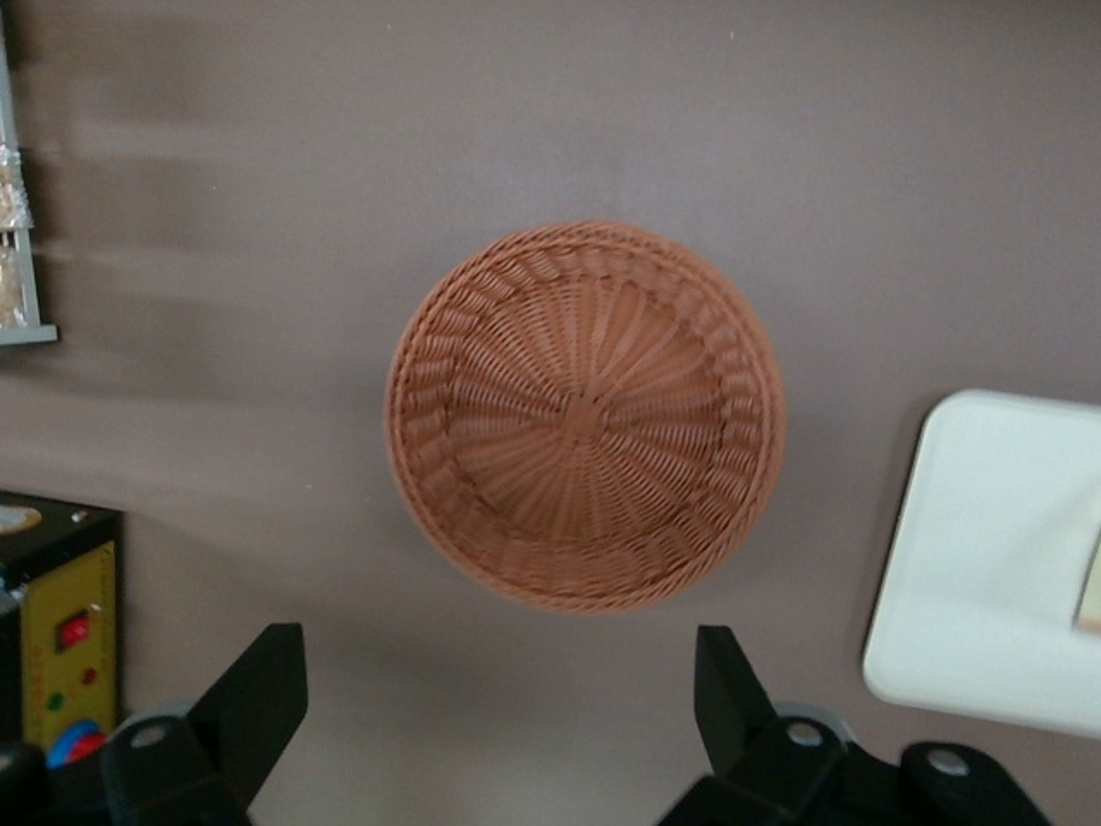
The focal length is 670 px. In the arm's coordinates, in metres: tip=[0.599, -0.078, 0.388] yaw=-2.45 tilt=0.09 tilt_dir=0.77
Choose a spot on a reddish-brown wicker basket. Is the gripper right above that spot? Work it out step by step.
Reddish-brown wicker basket: at (587, 394)
Spot straight below the gripper: (578, 405)
Offset right in the picture ≈ 0.007 m
Offset up in the picture ≈ 0.008 m
Picture right, in the arm's axes = (cos(yaw), sin(yaw)) = (cos(-2.45), sin(-2.45)) = (-0.770, -0.638)
Picture up, in the arm's axes = (-sin(yaw), cos(yaw)) = (0.638, -0.770)
Move = offset right × picture right + offset up × picture up = 0.007 × (-0.770, -0.638) + 0.008 × (0.638, -0.770) = (0.000, -0.011) m
New position = tip + move = (0.599, -0.078) + (0.000, -0.011) = (0.599, -0.089) m
Distance to move = √(0.000² + (-0.011)²) = 0.011 m
Lined up (within 0.02 m)? 0.011 < 0.02, so yes
